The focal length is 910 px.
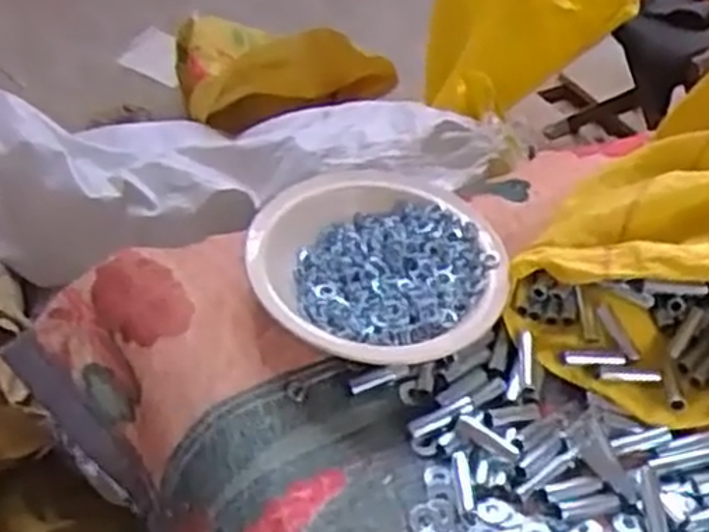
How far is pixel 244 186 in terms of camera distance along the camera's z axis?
0.942 meters

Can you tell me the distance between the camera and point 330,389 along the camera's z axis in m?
0.570

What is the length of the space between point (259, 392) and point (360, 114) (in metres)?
0.566

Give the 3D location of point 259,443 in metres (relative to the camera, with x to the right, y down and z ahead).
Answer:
(-0.055, 0.103, 0.530)

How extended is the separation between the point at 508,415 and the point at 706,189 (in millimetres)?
199

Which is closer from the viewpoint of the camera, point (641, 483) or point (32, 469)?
point (641, 483)

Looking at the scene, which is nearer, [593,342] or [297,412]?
[297,412]

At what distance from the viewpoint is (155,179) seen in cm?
93.3

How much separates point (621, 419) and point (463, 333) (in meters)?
0.120

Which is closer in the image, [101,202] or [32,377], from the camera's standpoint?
[32,377]

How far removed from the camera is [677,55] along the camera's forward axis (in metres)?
1.234

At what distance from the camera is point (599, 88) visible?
1485 mm

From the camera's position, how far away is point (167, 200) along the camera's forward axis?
92.9cm

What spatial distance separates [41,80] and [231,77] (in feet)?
1.280

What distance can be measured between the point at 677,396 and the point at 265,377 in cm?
26.3

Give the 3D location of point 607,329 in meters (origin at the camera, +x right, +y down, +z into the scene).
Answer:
(0.171, 0.043, 0.614)

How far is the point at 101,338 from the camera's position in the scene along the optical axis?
0.596 m

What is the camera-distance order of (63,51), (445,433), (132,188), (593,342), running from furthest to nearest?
(63,51), (132,188), (593,342), (445,433)

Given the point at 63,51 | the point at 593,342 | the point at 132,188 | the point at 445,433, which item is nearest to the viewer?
the point at 445,433

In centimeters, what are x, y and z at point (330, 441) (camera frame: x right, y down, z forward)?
(-1.4, 10.4, 54.4)

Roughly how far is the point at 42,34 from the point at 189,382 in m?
1.006

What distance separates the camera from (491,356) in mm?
598

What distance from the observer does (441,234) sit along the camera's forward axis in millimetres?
620
